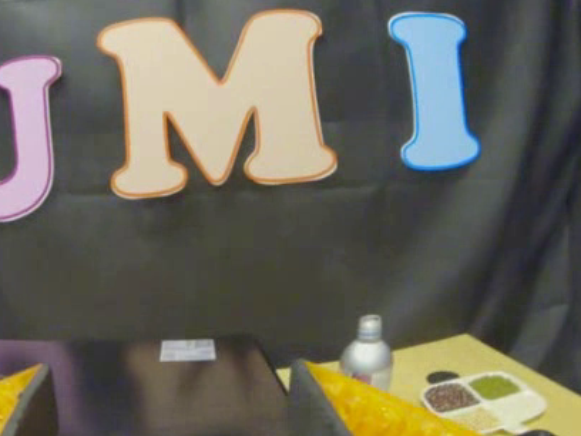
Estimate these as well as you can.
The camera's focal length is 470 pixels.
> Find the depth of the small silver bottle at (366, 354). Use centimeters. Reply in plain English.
The estimated depth of the small silver bottle at (366, 354) from the camera is 48.3 cm.
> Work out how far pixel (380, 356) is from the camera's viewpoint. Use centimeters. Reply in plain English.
Along the camera's viewing axis, pixel (380, 356) is 48.4 cm out.
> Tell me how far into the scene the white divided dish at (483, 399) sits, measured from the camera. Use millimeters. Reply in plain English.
The distance between the lens and the white divided dish at (483, 399) is 565 mm.
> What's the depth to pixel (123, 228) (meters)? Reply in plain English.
In camera coordinates, pixel (123, 228) has a depth of 0.680 m.
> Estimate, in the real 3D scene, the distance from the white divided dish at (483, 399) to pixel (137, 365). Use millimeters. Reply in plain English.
Measured in 3D, the distance from the white divided dish at (483, 399) to pixel (137, 365) is 477 mm.
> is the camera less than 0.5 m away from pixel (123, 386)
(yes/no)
Yes
